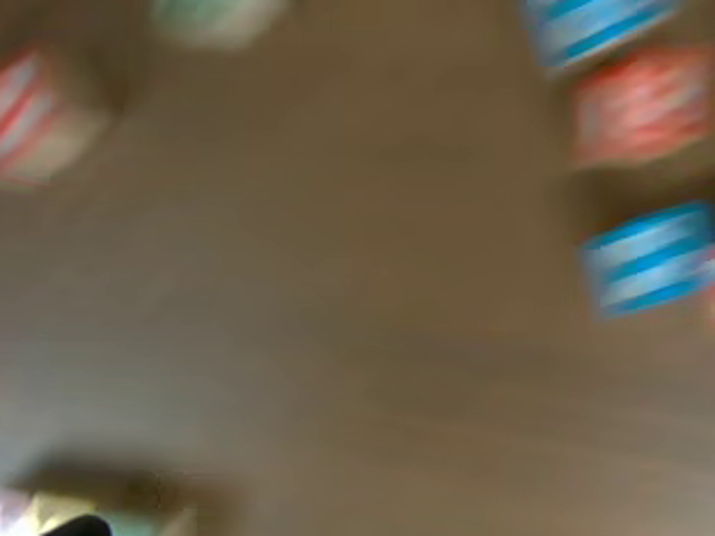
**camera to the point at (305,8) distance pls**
Approx. 322mm.

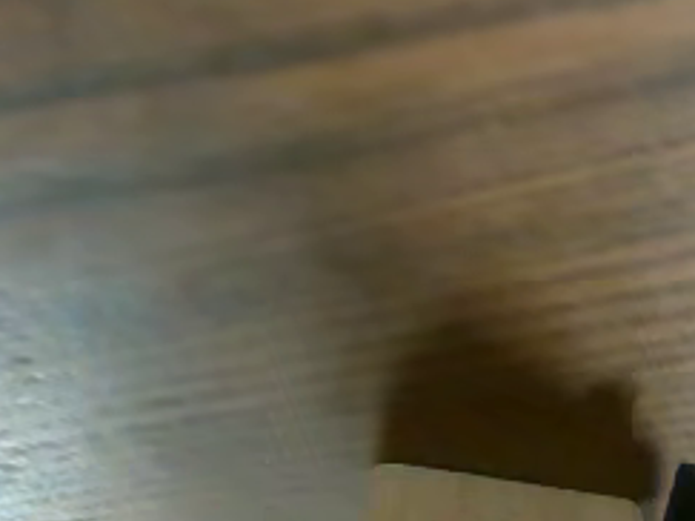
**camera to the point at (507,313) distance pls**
Approx. 93mm.

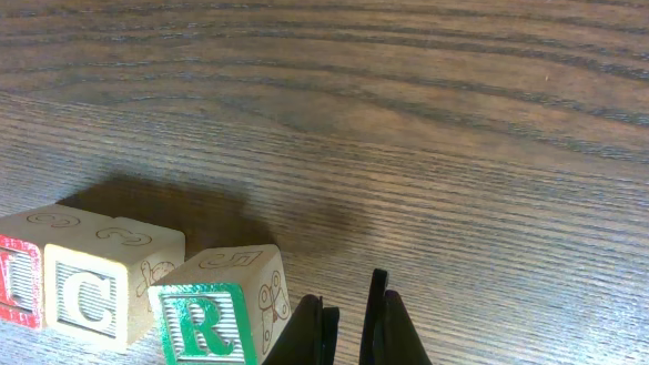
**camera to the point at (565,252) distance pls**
Approx. 105mm.

